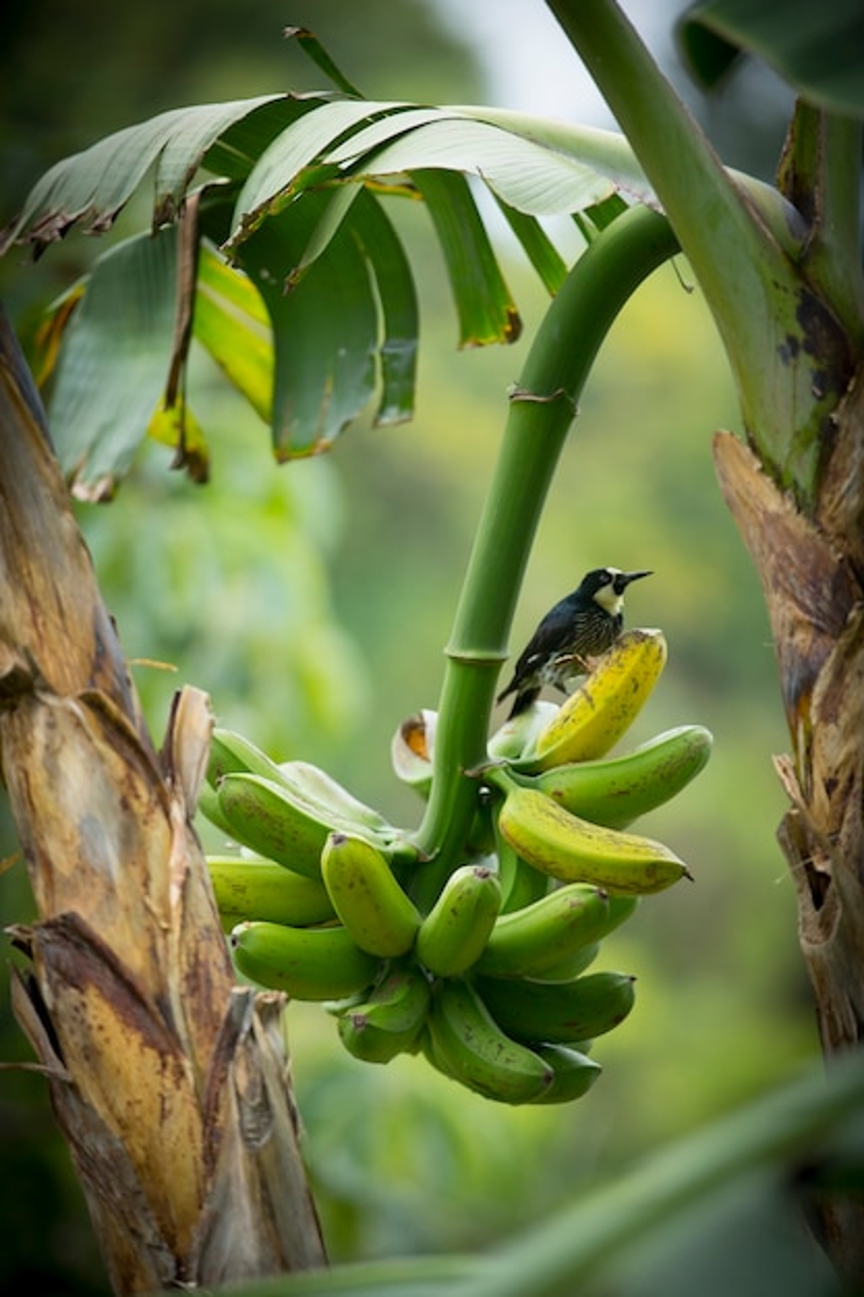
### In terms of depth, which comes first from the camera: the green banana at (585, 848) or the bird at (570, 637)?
The green banana.

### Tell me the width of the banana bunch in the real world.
0.44 meters.

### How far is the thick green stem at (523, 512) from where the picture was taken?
1.77 meters.

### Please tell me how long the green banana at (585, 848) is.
0.16 meters.

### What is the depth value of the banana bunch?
1.69 meters.

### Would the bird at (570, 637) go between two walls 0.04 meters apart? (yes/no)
No.

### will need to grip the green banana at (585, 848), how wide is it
0.05 meters.

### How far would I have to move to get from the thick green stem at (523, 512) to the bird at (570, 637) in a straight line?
0.26 meters.

